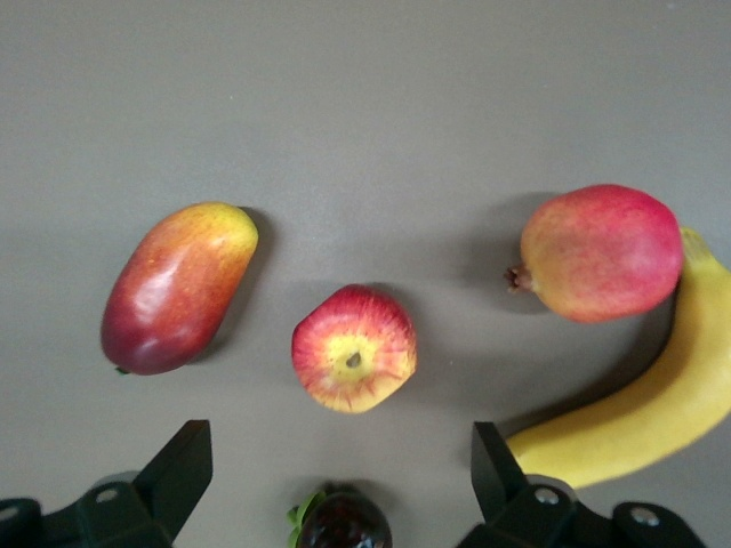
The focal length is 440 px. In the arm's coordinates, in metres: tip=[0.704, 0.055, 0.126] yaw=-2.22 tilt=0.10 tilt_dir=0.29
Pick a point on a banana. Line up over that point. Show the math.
Banana: pixel (653, 417)
Spot straight below the gripper: (360, 394)
Error right in the image ≈ 0.161 m
Error up in the image ≈ -0.021 m
Image right, in the arm's axes = (cos(yaw), sin(yaw)) = (cos(-2.22), sin(-2.22)) = (-0.605, -0.797)
Image up, in the arm's axes = (-sin(yaw), cos(yaw)) = (0.797, -0.605)
Move = error right · image right + error up · image up = 0.161 · (-0.605, -0.797) + (-0.021) · (0.797, -0.605) = (-0.114, -0.116) m
Goal = tip + move = (0.704, 0.055) + (-0.114, -0.116) = (0.590, -0.061) m
Distance to move = √((-0.114)² + (-0.116)²) = 0.163 m
Lined up before moving (within 0.02 m)? 0.163 ≥ 0.02, so no
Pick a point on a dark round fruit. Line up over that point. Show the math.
Dark round fruit: pixel (346, 520)
Spot straight below the gripper: (360, 394)
Error right in the image ≈ -0.014 m
Error up in the image ≈ -0.083 m
Image right, in the arm's axes = (cos(yaw), sin(yaw)) = (cos(-2.22), sin(-2.22)) = (-0.605, -0.797)
Image up, in the arm's axes = (-sin(yaw), cos(yaw)) = (0.797, -0.605)
Move = error right · image right + error up · image up = -0.014 · (-0.605, -0.797) + (-0.083) · (0.797, -0.605) = (-0.058, 0.061) m
Goal = tip + move = (0.704, 0.055) + (-0.058, 0.061) = (0.646, 0.116) m
Distance to move = √((-0.058)² + 0.061²) = 0.084 m
Lined up before moving (within 0.02 m)? 0.084 ≥ 0.02, so no
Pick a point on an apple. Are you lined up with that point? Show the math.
Apple: pixel (354, 347)
Spot straight below the gripper: (360, 394)
Error right in the image ≈ -0.003 m
Error up in the image ≈ 0.024 m
Image right, in the arm's axes = (cos(yaw), sin(yaw)) = (cos(-2.22), sin(-2.22)) = (-0.605, -0.797)
Image up, in the arm's axes = (-sin(yaw), cos(yaw)) = (0.797, -0.605)
Move = error right · image right + error up · image up = -0.003 · (-0.605, -0.797) + 0.024 · (0.797, -0.605) = (0.021, -0.012) m
Goal = tip + move = (0.704, 0.055) + (0.021, -0.012) = (0.725, 0.043) m
Distance to move = √(0.021² + (-0.012)²) = 0.024 m
Lined up (within 0.02 m)? 0.024 ≥ 0.02, so no
